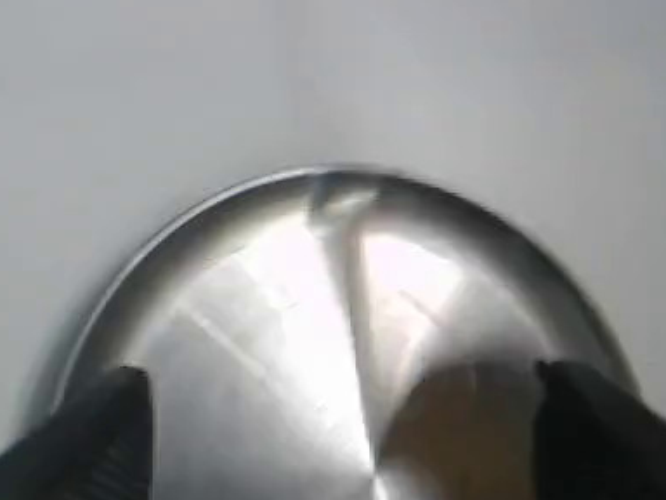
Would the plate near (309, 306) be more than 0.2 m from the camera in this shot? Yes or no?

yes

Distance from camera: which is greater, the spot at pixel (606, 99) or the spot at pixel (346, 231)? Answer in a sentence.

For the spot at pixel (606, 99) versus the spot at pixel (346, 231), the deeper object is the spot at pixel (606, 99).

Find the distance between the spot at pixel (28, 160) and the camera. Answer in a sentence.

Seen from the camera, the spot at pixel (28, 160) lies at a depth of 0.330 m.

